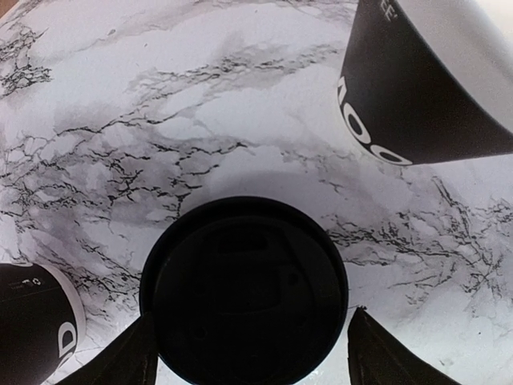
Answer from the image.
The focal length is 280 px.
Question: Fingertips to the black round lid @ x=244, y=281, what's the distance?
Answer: 2.1 cm

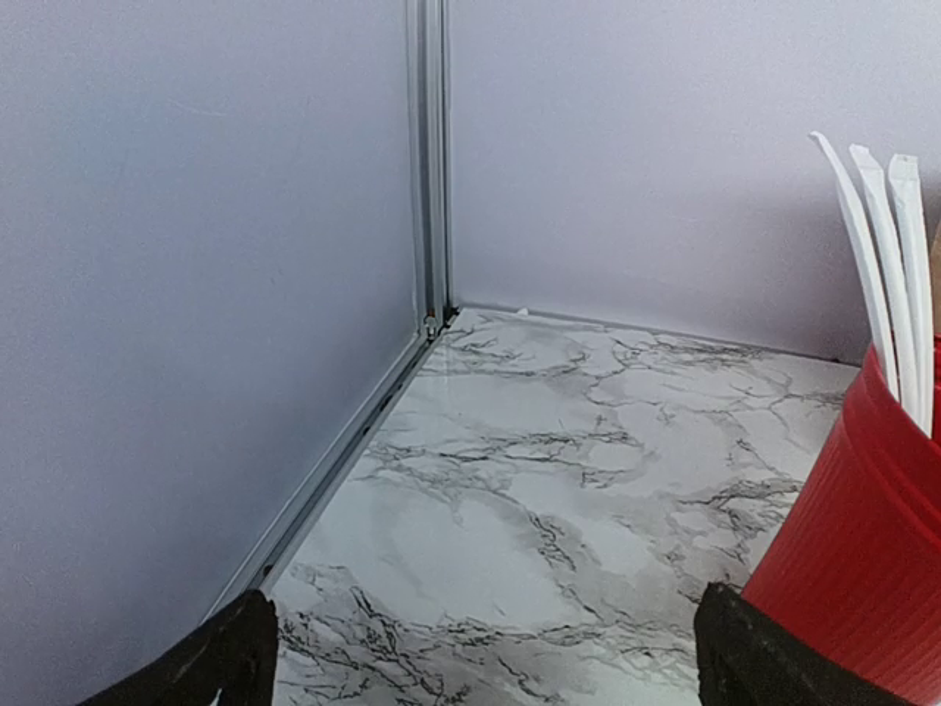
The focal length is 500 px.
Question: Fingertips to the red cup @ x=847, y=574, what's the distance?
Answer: 10.8 cm

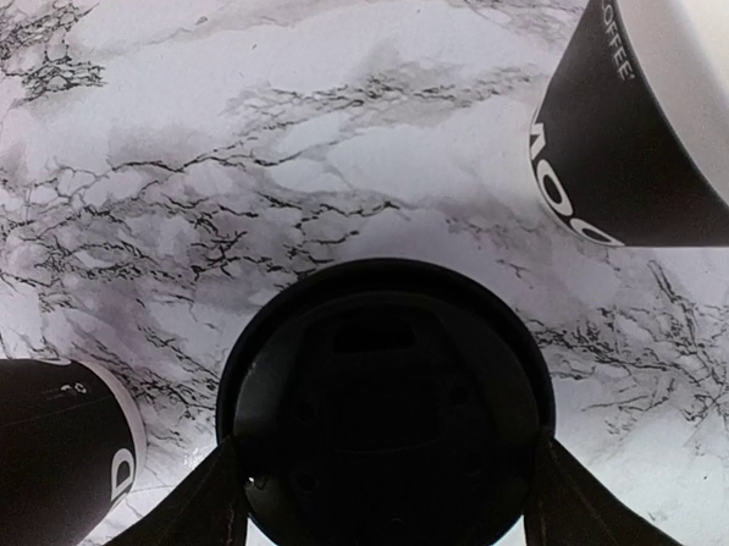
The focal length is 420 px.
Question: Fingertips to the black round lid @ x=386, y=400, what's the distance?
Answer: 1.9 cm

